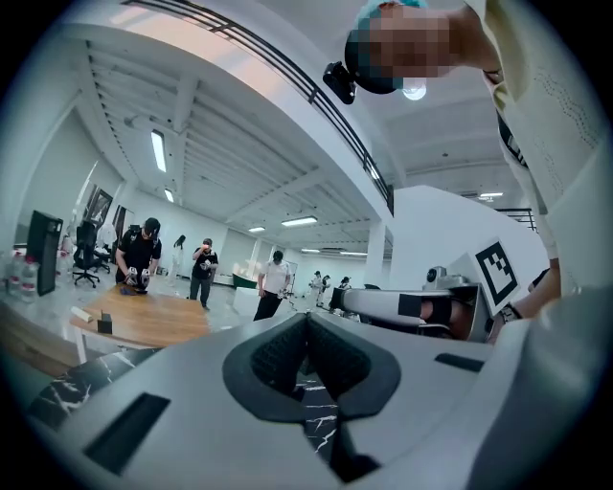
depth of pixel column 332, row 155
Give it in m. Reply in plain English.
Somewhere near 1.52 m.

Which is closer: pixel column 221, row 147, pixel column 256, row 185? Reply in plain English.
Going with pixel column 221, row 147.

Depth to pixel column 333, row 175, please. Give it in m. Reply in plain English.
The depth is 1.73 m.

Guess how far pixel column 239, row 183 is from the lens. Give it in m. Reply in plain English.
Pixel column 239, row 183 sits about 2.81 m away.

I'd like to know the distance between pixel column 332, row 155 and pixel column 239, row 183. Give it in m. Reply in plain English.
Close to 2.17 m.

